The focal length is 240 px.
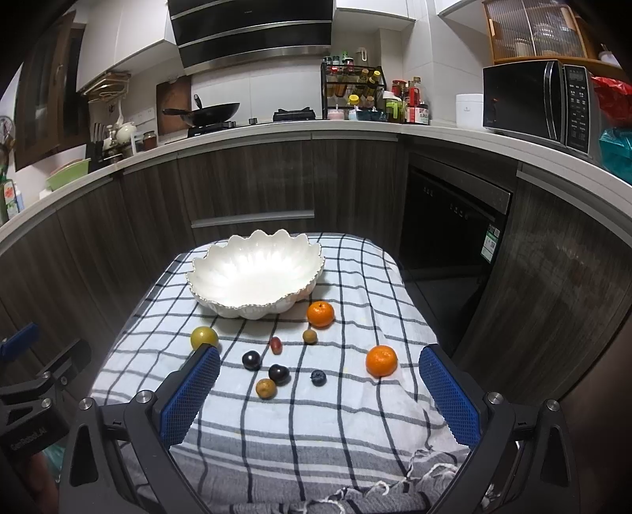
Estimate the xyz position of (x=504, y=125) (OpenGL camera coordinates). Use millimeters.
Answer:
(567, 452, -482)

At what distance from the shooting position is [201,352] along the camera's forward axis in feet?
0.300

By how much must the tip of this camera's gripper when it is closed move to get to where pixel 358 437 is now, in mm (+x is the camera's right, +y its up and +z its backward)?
(44, -152, -103)

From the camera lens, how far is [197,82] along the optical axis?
103.4cm

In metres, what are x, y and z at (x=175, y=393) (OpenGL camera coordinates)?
(-0.049, -0.041, -0.066)

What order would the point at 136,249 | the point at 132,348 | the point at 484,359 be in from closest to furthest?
the point at 132,348 < the point at 484,359 < the point at 136,249

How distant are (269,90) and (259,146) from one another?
651mm

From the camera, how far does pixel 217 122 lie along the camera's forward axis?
0.993m

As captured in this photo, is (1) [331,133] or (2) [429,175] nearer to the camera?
(2) [429,175]

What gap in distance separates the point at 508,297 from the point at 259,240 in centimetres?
59.6

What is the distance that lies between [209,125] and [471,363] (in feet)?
4.708

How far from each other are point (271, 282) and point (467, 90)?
1.129 metres

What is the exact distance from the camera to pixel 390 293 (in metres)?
0.465

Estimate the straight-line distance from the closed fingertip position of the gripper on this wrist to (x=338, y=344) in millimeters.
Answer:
256

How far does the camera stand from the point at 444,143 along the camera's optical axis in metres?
0.590

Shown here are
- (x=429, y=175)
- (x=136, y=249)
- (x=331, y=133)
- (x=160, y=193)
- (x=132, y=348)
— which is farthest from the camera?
(x=136, y=249)

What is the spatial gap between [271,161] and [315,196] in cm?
23.7

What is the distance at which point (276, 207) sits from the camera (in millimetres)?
1016

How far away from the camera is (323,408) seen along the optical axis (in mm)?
278

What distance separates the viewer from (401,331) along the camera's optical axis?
0.378m

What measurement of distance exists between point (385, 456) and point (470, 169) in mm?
632

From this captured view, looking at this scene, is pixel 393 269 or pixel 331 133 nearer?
pixel 393 269

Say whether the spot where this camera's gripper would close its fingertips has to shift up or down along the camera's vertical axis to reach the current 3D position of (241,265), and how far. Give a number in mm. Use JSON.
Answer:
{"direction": "up", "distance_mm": 55}

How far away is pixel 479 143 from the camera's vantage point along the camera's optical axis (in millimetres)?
403

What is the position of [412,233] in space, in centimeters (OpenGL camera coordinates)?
(38.2, 16.4, -94.5)

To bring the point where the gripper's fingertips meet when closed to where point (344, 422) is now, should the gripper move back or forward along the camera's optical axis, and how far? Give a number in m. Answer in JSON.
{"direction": "forward", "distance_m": 0.128}

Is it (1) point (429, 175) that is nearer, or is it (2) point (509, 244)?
(2) point (509, 244)
